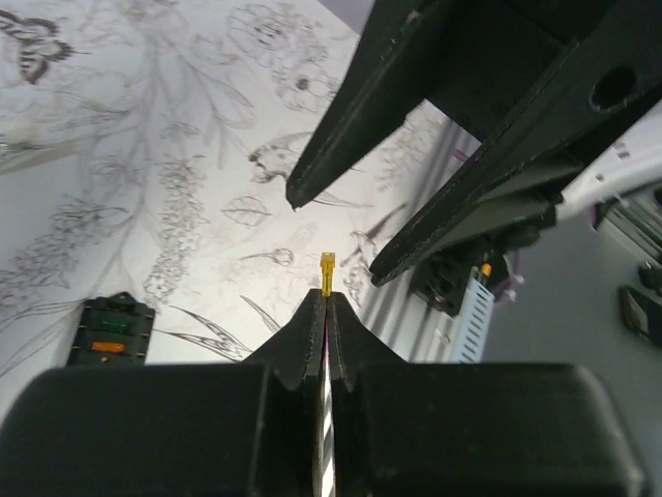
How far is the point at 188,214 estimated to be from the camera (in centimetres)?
38.3

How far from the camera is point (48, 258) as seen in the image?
0.317 m

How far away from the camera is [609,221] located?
72.0 cm

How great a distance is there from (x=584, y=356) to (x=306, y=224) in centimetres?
43.1

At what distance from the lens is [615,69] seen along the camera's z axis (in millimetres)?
94

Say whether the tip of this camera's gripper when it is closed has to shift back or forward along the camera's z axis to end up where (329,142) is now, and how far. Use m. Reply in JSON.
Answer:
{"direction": "back", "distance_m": 0.024}

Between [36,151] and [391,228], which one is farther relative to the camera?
[391,228]

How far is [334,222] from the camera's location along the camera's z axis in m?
0.457

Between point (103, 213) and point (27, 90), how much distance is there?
13.4 centimetres

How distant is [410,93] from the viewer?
0.146 meters

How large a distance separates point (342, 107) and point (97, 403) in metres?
0.108

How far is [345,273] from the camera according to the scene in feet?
1.433

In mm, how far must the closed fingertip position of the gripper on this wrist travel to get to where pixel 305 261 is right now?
272

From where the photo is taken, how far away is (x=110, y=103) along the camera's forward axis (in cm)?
39.0

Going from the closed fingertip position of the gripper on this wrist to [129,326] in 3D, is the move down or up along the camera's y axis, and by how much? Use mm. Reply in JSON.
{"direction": "down", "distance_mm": 38}

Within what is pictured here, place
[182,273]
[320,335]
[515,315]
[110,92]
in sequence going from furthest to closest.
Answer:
1. [515,315]
2. [110,92]
3. [182,273]
4. [320,335]

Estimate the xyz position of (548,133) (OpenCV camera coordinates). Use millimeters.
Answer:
(55, -30, 102)

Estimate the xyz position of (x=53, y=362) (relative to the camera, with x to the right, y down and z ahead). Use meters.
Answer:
(-0.203, 0.082, 0.293)

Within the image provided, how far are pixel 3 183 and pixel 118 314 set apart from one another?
0.148 meters

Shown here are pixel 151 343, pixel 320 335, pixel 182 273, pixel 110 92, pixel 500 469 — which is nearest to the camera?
pixel 500 469

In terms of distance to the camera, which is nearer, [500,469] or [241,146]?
[500,469]

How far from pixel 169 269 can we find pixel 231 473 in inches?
13.87

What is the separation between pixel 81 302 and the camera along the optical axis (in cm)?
31.5

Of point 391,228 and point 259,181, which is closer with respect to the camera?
point 259,181

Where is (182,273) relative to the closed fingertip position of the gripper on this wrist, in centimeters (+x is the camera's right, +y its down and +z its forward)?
(-12.6, 0.3, 21.0)

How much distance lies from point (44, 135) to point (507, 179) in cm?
39.3

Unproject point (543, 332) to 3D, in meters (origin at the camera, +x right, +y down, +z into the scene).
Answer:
(0.281, 0.110, 0.533)
